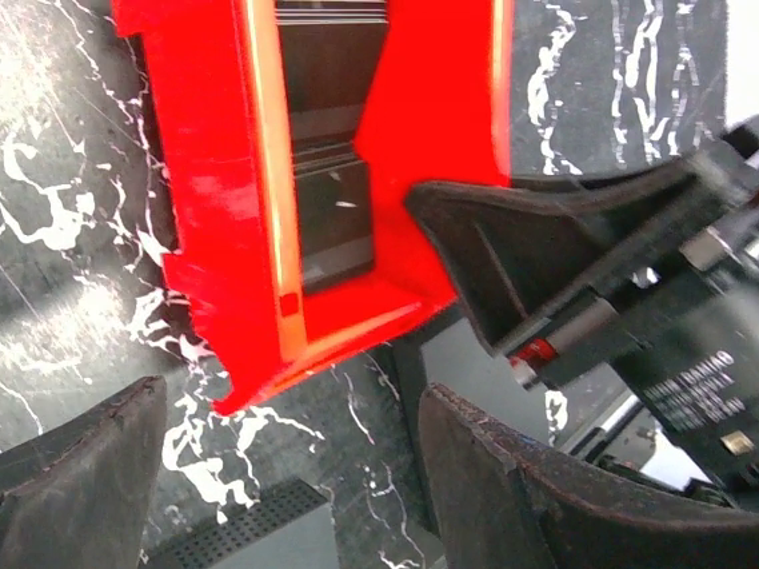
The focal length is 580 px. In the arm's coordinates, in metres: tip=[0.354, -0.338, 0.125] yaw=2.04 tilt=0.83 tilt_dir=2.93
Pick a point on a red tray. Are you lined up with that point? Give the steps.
Red tray: pixel (432, 134)
Going straight down, the gripper lands at: (141, 311)
Offset right in the picture ≈ 0.109 m
Offset up in the picture ≈ 0.071 m
Picture right, in the arm's axes = (cos(yaw), sin(yaw)) = (cos(2.04), sin(2.04)) = (-0.452, 0.892)
Picture up, in the arm's axes = (-sin(yaw), cos(yaw)) = (-0.892, -0.452)
Move = offset right × picture right + offset up × picture up = 0.109 × (-0.452, 0.892) + 0.071 × (-0.892, -0.452) = (-0.113, 0.065) m
New position = tip + move = (0.354, -0.338) + (-0.113, 0.065) = (0.241, -0.273) m
Length of the move = √((-0.113)² + 0.065²) = 0.130 m
Lined up (within 0.02 m)? 0.130 ≥ 0.02, so no
